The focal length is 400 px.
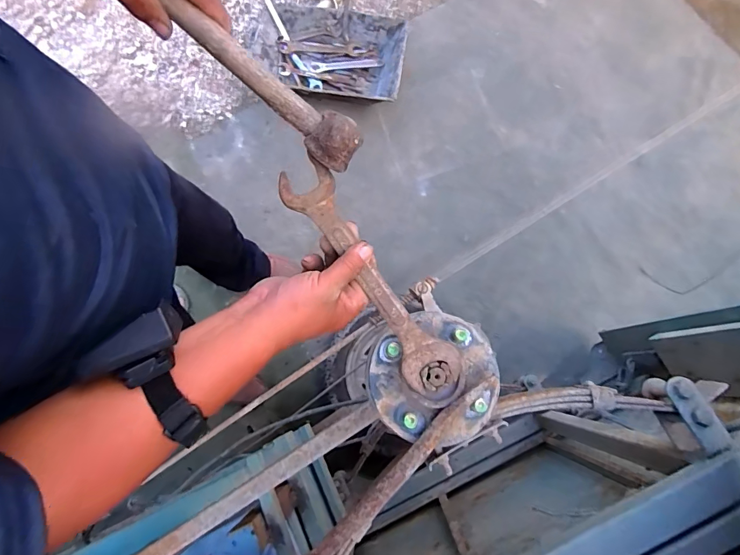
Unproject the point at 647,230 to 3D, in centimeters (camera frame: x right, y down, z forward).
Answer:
(84.6, -14.7, 124.2)

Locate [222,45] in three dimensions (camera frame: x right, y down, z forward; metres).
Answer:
(-0.120, -0.189, 0.314)

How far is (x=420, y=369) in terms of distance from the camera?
1.323ft

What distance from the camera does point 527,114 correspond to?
4.412ft

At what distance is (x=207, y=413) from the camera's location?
310mm

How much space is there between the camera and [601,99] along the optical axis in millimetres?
1335

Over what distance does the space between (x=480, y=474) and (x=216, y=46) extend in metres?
1.057

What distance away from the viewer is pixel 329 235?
38.6cm

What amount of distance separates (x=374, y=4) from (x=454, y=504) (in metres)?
1.588

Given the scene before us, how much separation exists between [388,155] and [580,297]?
762 mm

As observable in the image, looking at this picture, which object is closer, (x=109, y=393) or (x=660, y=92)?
(x=109, y=393)

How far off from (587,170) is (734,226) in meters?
0.500

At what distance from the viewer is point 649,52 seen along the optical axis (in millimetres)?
1350

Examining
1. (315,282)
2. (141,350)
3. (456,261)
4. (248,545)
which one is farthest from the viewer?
(456,261)

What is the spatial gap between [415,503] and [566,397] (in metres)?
0.631

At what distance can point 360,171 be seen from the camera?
1.350 meters

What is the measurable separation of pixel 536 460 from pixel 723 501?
1.773ft

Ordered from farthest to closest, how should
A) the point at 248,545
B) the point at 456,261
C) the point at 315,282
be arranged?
the point at 456,261
the point at 248,545
the point at 315,282

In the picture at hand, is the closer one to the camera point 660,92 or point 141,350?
point 141,350

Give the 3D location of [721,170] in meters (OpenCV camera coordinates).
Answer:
(1.089, -0.336, 1.260)

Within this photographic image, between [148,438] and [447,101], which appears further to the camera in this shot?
[447,101]

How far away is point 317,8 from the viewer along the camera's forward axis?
4.232ft

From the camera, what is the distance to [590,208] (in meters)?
1.287
